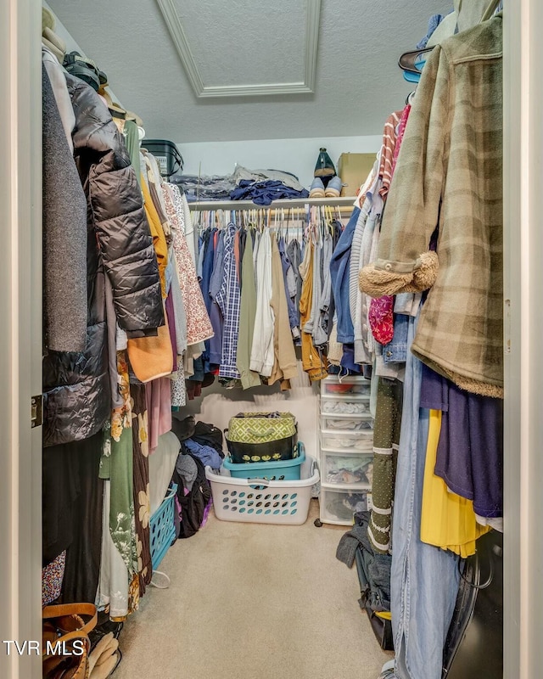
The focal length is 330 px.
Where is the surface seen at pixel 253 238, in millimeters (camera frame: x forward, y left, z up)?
(1879, 105, 580)

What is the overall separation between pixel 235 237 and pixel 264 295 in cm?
38

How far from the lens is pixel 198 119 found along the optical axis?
1.98m

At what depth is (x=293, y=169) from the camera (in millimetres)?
2217

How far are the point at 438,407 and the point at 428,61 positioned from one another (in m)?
0.73

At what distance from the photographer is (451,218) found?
0.63 meters

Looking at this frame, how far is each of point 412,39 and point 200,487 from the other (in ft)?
8.05

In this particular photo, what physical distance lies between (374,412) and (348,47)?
64.3 inches

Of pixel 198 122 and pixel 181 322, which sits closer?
pixel 181 322

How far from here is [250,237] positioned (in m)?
1.85

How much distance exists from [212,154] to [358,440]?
2086 millimetres

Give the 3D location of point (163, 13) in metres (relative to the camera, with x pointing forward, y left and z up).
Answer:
(1.30, 0.43, 1.30)

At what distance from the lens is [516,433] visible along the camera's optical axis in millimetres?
472

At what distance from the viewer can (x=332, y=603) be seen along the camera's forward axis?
4.26 ft

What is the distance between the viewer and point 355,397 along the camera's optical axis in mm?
1838

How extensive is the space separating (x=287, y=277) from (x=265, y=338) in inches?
15.1

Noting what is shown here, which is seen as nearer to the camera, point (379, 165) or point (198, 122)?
point (379, 165)

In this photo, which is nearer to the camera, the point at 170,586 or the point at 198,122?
the point at 170,586

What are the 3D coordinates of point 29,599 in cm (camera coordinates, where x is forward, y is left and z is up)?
(54, 40, -43)

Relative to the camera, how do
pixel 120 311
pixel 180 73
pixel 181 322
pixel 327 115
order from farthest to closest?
pixel 327 115 > pixel 180 73 > pixel 181 322 > pixel 120 311

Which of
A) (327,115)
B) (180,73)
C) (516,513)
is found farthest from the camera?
(327,115)

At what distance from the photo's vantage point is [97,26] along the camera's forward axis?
1.38 meters

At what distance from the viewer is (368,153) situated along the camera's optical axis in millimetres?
2100
